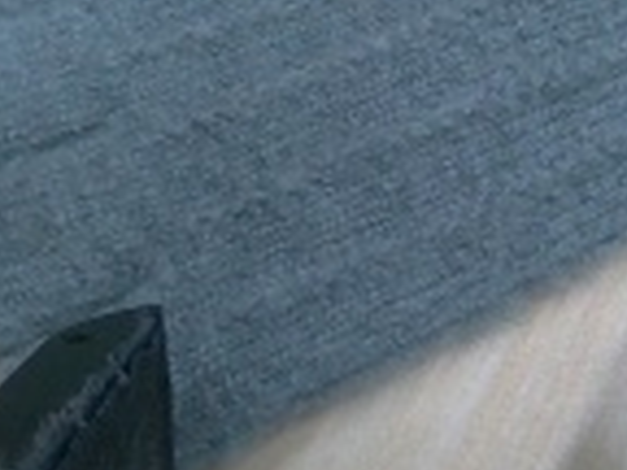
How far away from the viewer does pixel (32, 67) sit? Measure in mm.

133 mm

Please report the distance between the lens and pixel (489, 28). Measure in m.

0.132 m

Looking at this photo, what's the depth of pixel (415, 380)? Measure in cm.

11.9 cm

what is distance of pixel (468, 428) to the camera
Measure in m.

0.116 m

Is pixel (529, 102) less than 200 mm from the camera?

yes

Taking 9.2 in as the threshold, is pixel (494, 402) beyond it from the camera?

no

